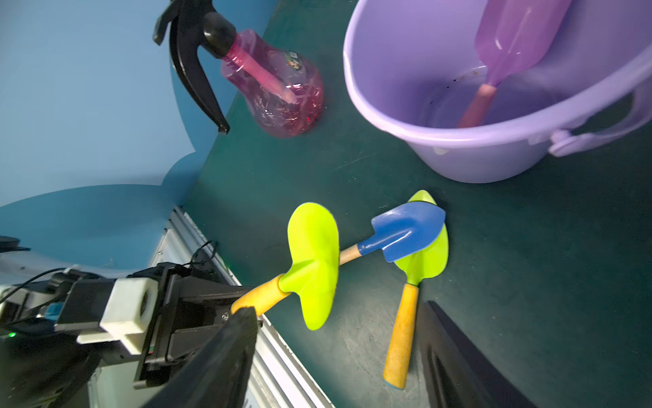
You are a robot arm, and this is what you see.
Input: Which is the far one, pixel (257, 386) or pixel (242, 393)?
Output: pixel (257, 386)
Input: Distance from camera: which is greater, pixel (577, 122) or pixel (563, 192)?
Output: pixel (563, 192)
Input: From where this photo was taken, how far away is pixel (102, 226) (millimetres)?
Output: 585 mm
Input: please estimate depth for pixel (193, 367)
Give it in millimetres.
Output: 64 mm
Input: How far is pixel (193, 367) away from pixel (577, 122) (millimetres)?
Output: 197 mm
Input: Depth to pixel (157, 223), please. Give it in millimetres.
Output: 672 mm
